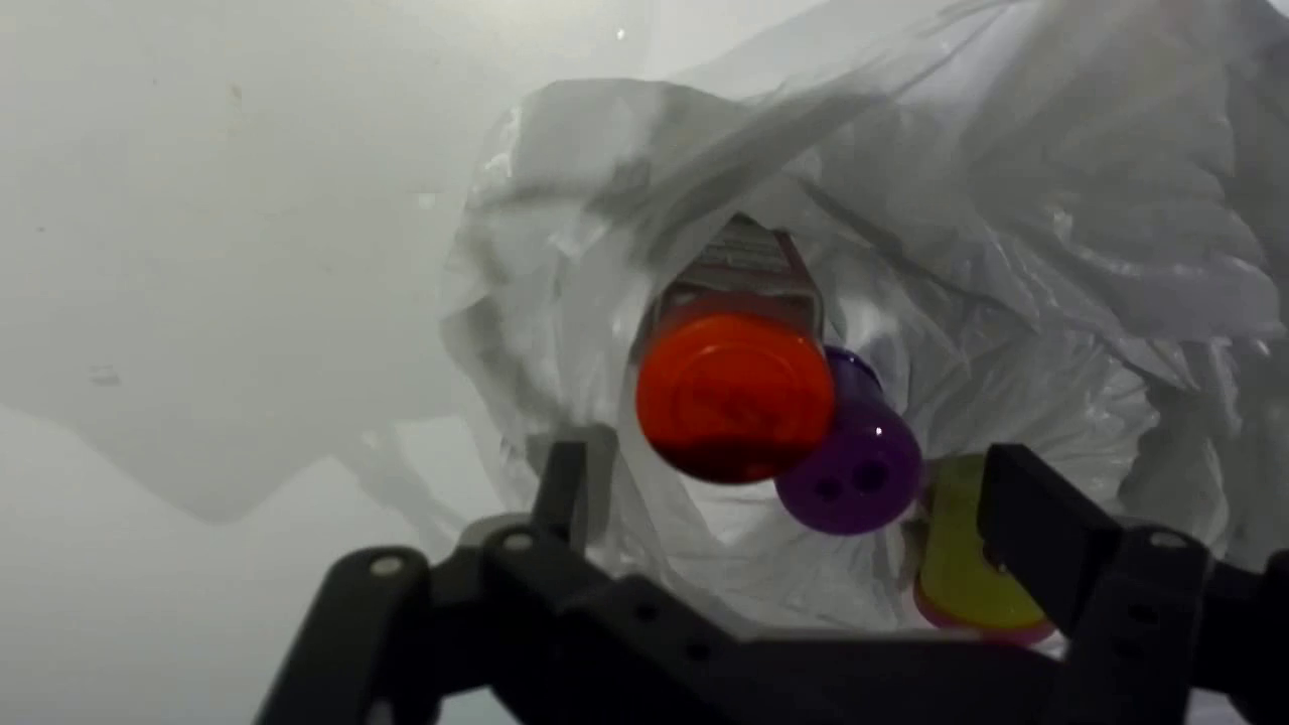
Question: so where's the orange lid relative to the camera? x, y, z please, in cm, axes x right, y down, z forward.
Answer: (2.0, 0.3, 16.3)

